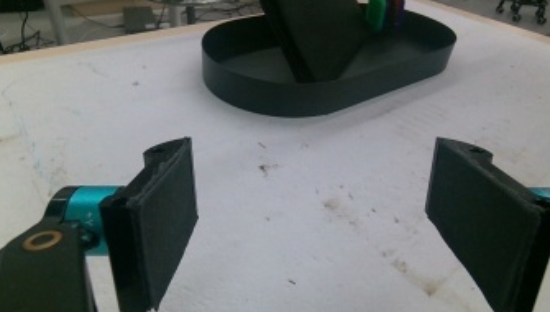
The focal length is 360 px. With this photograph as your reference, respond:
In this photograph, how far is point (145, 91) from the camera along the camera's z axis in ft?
1.004

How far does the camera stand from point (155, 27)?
2048mm

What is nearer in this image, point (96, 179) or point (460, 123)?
point (96, 179)

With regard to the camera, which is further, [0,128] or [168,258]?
[0,128]

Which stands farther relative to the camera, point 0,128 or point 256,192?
point 0,128

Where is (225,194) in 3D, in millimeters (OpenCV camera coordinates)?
(-29, 23, 215)

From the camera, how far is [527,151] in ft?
0.890

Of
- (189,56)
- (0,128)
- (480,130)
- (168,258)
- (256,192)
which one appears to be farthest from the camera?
(189,56)

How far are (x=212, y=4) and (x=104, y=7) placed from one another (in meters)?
1.462

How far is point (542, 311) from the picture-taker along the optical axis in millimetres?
167

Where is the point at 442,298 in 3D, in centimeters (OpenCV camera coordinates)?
(8.1, 6.9, 16.9)

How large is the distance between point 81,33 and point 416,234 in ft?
7.264

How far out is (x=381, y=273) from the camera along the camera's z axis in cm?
17.8

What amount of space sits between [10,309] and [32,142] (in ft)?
0.761

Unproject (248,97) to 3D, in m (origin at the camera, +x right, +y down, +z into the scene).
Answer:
(-0.020, -0.046, 0.282)

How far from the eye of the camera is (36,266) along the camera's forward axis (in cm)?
5.9

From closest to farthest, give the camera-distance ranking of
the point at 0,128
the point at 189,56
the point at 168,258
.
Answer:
the point at 168,258
the point at 0,128
the point at 189,56

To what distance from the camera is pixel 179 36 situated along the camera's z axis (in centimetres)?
41.0

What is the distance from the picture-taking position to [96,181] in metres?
0.216

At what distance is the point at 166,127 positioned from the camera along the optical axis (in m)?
0.266

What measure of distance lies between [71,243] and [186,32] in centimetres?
40.4

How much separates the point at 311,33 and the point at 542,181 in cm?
21.0

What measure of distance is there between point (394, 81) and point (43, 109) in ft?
0.969
